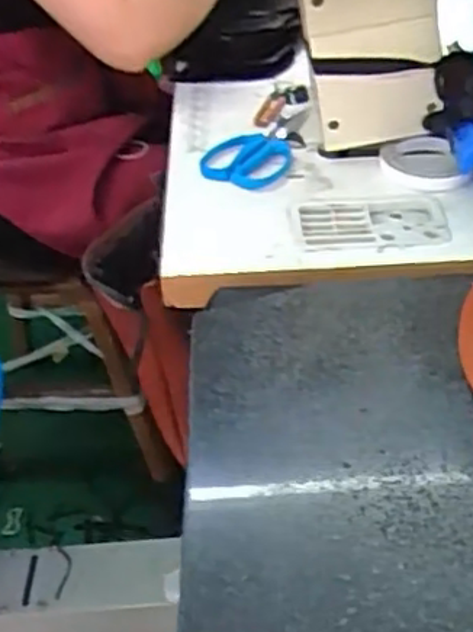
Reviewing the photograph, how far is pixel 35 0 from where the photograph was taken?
40.05 inches

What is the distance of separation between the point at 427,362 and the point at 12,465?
1.103 meters

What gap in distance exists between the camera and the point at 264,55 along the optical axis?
109.0cm

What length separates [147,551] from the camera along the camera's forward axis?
3.540 ft

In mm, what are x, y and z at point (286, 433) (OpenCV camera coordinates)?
(36, 83, 569)

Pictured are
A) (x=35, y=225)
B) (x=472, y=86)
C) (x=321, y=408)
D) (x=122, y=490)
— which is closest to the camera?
(x=321, y=408)

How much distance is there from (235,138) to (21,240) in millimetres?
375

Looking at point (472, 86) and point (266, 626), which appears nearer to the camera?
point (266, 626)

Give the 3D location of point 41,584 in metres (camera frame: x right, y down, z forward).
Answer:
(-0.249, 0.347, 1.069)

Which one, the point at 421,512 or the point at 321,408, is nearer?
the point at 421,512

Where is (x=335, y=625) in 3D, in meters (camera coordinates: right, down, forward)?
(0.056, 0.175, 0.451)

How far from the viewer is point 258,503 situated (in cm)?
52.8

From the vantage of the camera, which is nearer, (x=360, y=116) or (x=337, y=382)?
(x=337, y=382)

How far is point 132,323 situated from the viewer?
33.38 inches

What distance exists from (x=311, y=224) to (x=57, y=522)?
0.884 metres

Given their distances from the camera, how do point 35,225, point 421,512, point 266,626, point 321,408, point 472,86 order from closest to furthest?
point 266,626
point 421,512
point 321,408
point 472,86
point 35,225

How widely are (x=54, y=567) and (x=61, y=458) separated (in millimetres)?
480

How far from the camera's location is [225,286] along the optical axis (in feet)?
2.429

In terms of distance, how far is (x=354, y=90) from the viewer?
0.840 meters

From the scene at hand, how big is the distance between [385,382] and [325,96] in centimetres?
36.9

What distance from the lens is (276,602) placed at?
46.9 centimetres

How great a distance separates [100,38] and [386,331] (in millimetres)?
581

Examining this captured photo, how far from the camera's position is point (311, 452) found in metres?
0.551
